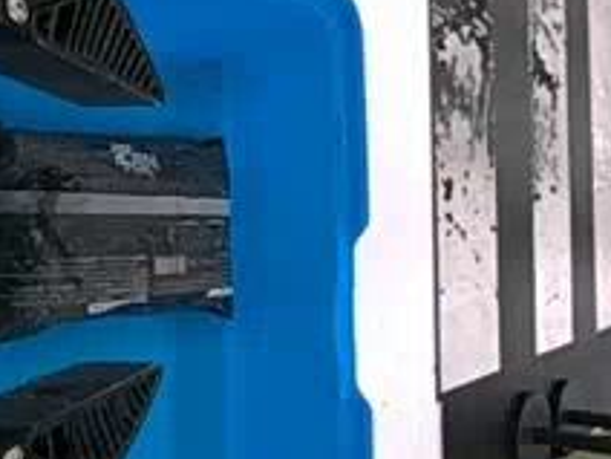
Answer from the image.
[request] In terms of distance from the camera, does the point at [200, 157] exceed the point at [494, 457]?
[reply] no
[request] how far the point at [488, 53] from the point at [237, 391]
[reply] about 6.9 ft
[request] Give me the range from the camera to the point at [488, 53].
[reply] about 7.1 ft
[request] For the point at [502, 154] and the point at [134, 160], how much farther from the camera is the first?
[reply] about 6.5 ft
